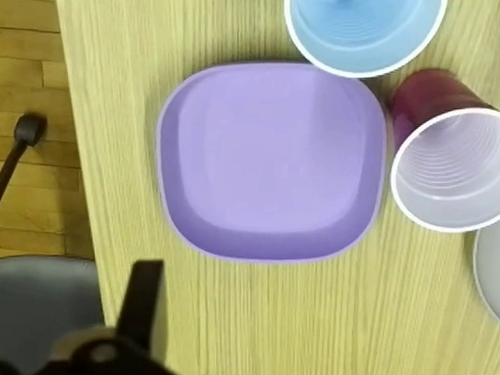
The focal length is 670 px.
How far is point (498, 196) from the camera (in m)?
0.484
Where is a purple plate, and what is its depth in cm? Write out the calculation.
Pixel: (270, 126)
Opposite edges: (157, 162), (386, 162)
Size in the image = 386 - 157 = 229 px
Actual size ≈ 19.1 cm
Depth = focal length * actual size / size in the image = 670 * 19.1 / 229 = 55.9 cm
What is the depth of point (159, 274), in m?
0.144
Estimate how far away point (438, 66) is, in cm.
52.1
